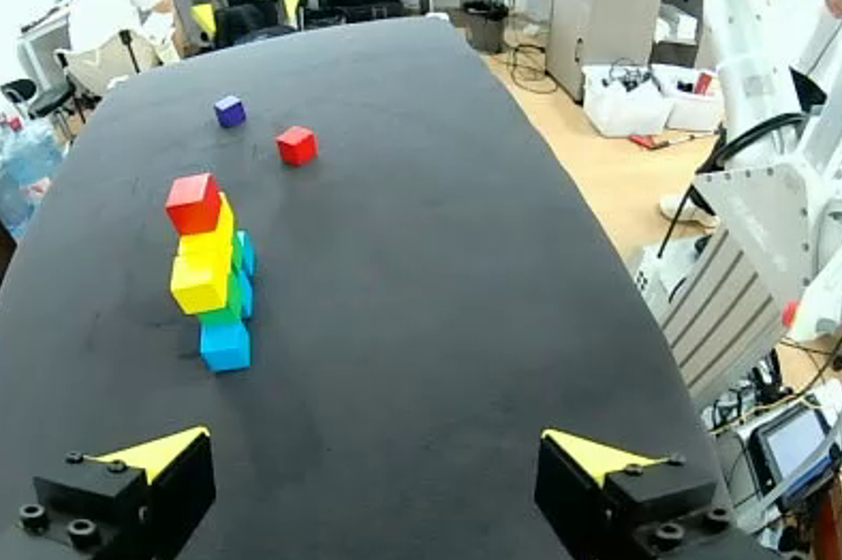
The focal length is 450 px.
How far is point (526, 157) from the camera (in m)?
0.473
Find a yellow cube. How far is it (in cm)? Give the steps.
Location: (197, 274)
Opposite edges: (200, 255), (200, 313)
Span in pixels = 313 - 255 = 58 px
Real span ≈ 3.9 cm
Depth = focal length × real span / span in pixels = 450 × 3.9 / 58 = 30.3 cm
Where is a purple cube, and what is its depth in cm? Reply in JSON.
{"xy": [231, 114], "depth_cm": 55.7}
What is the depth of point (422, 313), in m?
0.358
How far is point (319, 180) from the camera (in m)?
0.475
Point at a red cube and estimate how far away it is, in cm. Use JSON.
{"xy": [193, 199], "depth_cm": 28.6}
